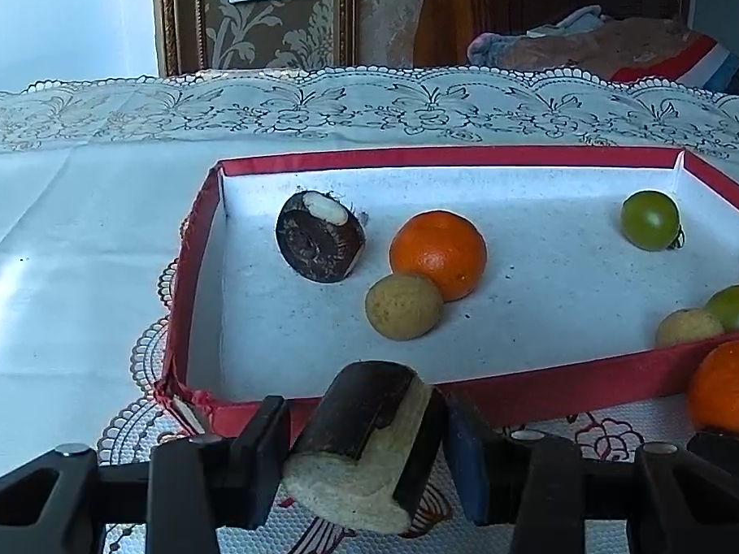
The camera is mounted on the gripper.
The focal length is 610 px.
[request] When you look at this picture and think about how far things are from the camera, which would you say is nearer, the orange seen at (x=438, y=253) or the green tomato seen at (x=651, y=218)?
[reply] The orange sits closer.
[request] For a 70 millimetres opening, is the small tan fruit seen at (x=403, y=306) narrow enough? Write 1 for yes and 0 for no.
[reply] 1
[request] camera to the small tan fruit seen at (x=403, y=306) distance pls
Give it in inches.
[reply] The camera is 9.5 inches from the small tan fruit seen at (x=403, y=306).
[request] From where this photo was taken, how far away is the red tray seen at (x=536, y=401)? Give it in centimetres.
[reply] Its depth is about 20.1 centimetres.
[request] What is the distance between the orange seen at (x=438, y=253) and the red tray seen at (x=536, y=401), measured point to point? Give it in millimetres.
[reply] ~85 millimetres
